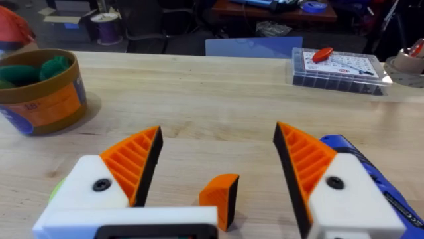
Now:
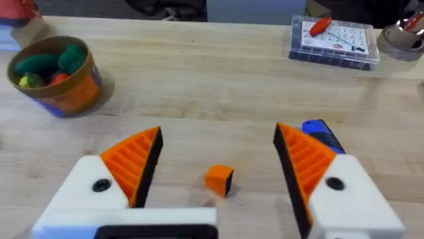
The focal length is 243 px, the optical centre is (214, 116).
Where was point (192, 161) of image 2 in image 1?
[184, 185]
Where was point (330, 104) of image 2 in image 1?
[347, 125]
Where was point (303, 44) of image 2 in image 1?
[307, 68]
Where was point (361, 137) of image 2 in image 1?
[391, 159]
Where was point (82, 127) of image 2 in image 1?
[53, 146]
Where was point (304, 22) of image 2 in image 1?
[305, 53]
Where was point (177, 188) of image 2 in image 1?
hidden
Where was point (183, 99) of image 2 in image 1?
[177, 120]
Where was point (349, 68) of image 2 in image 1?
[359, 93]
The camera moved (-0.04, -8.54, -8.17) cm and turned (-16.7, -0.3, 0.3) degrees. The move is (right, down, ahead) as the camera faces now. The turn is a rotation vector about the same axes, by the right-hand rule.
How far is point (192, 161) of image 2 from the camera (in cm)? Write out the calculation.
Match in image 1: (184, 185)
Lens distortion: small
With the camera's turn undone = (184, 185) rotated by (16.7, 0.3, -0.3) degrees = (187, 113)
Parallax in y = 113 - 161 = -48 px
Pixels from centre = 113 - 116 = -3 px
Depth = (focal length · move down - pixels from centre · move ahead) / parallax = (243 · (-8.54) - (-3) · (-8.17)) / (-48) = (-2075.22 - 24.51) / (-48) = -2099.73 / (-48) = 43.7 cm
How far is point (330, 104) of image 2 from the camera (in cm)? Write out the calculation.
Match in image 1: (347, 125)
Lens distortion: small
With the camera's turn undone = (347, 125) rotated by (16.7, 0.3, -0.3) degrees = (353, 52)
Parallax in y = 52 - 104 = -52 px
Pixels from centre = 52 - 116 = -64 px
Depth = (focal length · move down - pixels from centre · move ahead) / parallax = (243 · (-8.54) - (-64) · (-8.17)) / (-52) = (-2075.22 - 522.88) / (-52) = -2598.1 / (-52) = 50.0 cm
